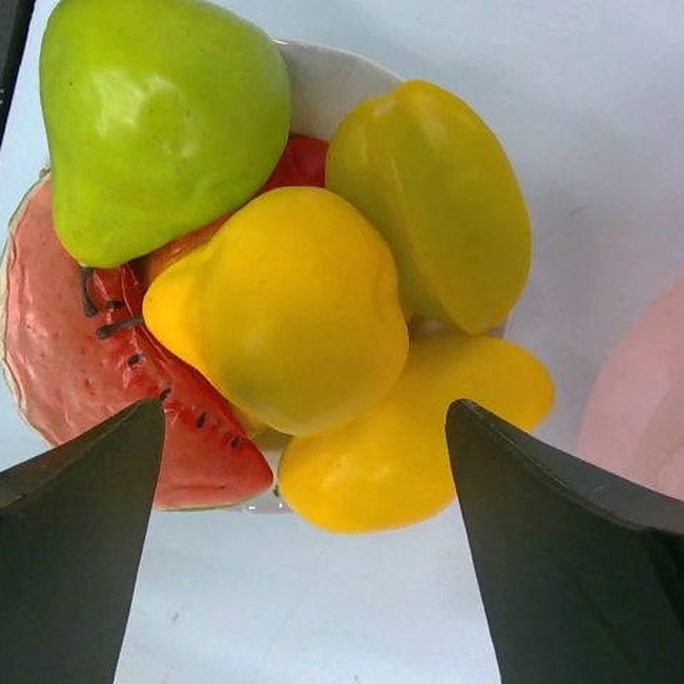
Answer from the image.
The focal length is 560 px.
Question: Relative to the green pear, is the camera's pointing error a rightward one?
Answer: yes

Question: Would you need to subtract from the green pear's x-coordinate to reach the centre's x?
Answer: no

